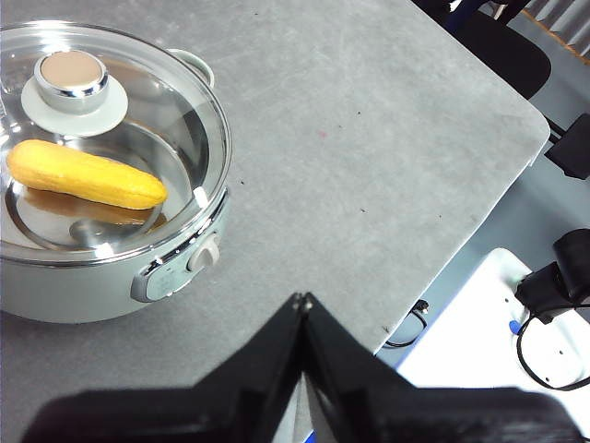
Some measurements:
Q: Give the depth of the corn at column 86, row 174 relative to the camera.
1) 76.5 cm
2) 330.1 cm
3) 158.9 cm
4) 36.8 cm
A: 4) 36.8 cm
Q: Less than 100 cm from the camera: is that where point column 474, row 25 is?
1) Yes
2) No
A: 2) No
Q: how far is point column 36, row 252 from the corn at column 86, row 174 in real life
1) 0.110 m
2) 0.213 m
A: 1) 0.110 m
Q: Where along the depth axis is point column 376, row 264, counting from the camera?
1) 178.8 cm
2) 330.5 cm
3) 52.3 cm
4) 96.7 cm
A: 3) 52.3 cm
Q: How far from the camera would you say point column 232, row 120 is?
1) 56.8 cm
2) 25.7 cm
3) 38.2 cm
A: 1) 56.8 cm
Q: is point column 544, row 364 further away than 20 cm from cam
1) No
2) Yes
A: 2) Yes
